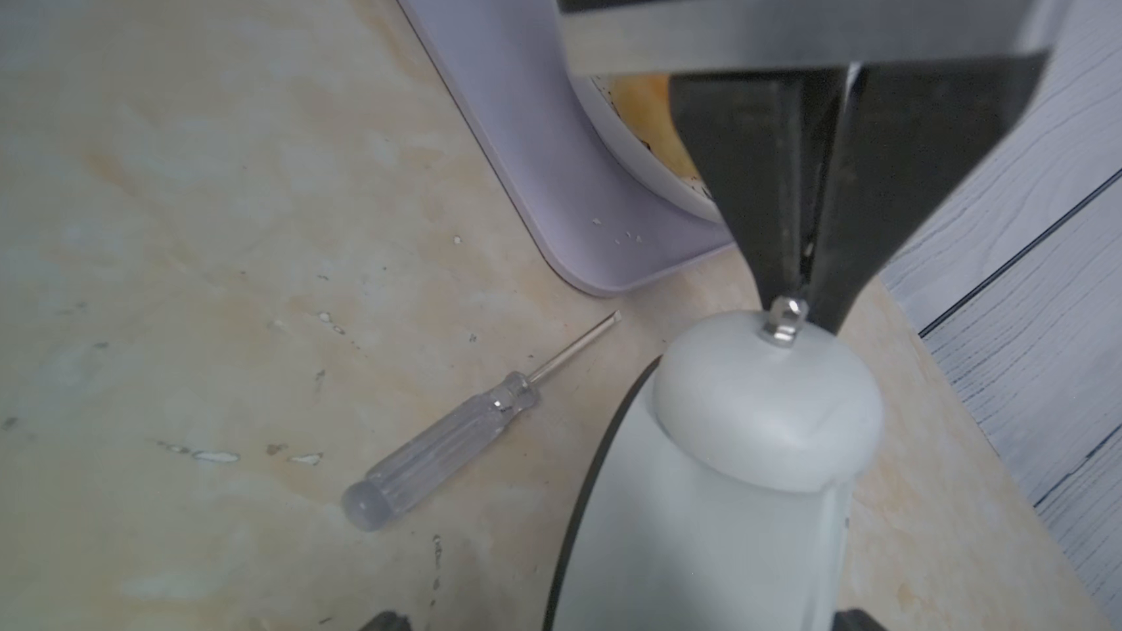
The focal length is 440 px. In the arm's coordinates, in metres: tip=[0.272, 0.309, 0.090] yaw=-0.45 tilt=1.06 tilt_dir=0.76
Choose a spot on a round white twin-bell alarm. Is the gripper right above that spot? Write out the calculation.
Round white twin-bell alarm: at (692, 545)
Spot straight below the gripper: (624, 616)
Error right in the image ≈ 0.003 m
Error up in the image ≈ 0.012 m
Image right, in the arm's axes = (cos(yaw), sin(yaw)) = (cos(-0.45), sin(-0.45)) = (0.900, -0.435)
Image up, in the arm's axes = (-sin(yaw), cos(yaw)) = (0.435, 0.900)
Move = error right × image right + error up × image up = 0.003 × (0.900, -0.435) + 0.012 × (0.435, 0.900) = (0.008, 0.009) m
Goal = tip + move = (0.272, 0.309) + (0.008, 0.009) = (0.280, 0.318) m
Distance to move = √(0.008² + 0.009²) = 0.012 m
Lined up (within 0.02 m)? 0.012 < 0.02, so yes
